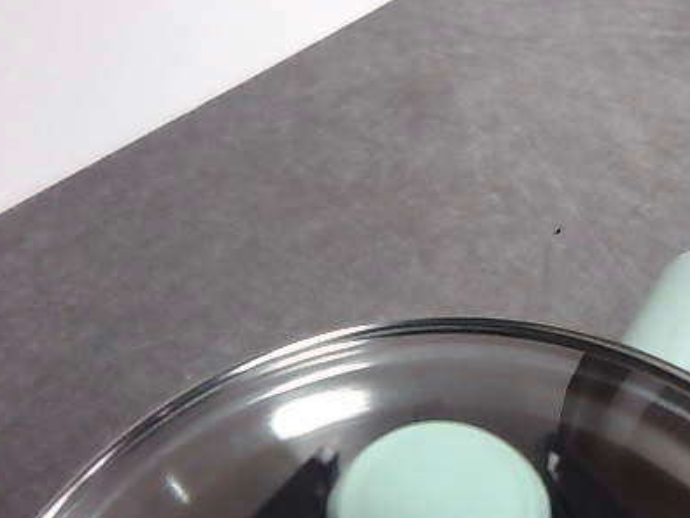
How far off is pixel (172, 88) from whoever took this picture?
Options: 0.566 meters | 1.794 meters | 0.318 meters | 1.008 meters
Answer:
0.566 meters
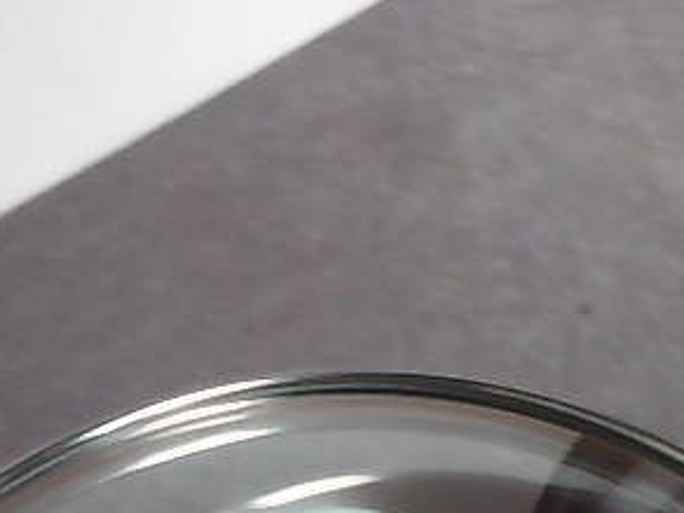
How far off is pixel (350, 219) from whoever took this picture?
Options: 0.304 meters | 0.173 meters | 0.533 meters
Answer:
0.533 meters
